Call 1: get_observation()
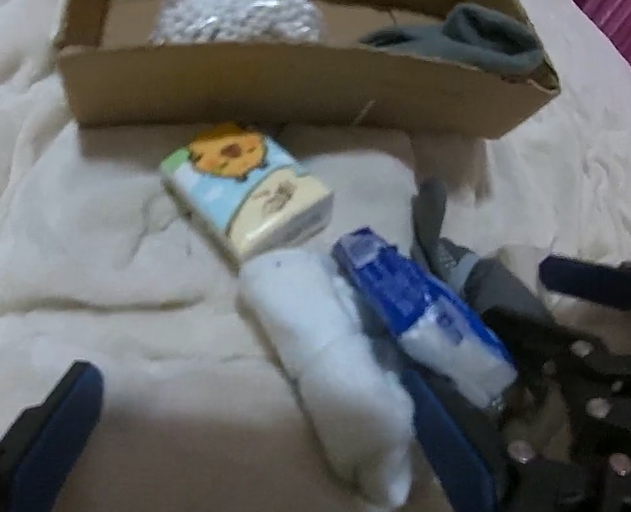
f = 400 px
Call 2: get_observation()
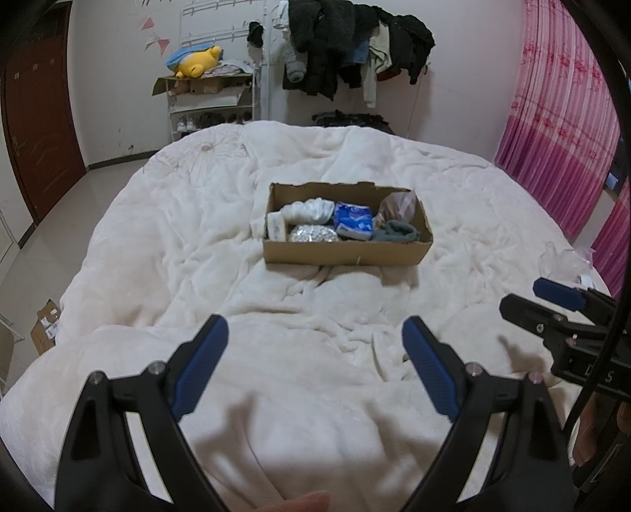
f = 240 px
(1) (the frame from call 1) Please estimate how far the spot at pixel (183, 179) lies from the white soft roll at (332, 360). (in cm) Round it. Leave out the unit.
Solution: 9
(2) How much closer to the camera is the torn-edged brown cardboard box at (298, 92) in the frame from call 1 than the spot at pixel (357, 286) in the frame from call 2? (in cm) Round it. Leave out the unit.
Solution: 16
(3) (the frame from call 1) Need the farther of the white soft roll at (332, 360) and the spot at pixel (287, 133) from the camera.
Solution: spot at pixel (287, 133)
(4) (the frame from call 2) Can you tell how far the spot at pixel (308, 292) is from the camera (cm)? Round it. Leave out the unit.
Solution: 32
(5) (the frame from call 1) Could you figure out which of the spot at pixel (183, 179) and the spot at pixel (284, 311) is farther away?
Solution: spot at pixel (183, 179)
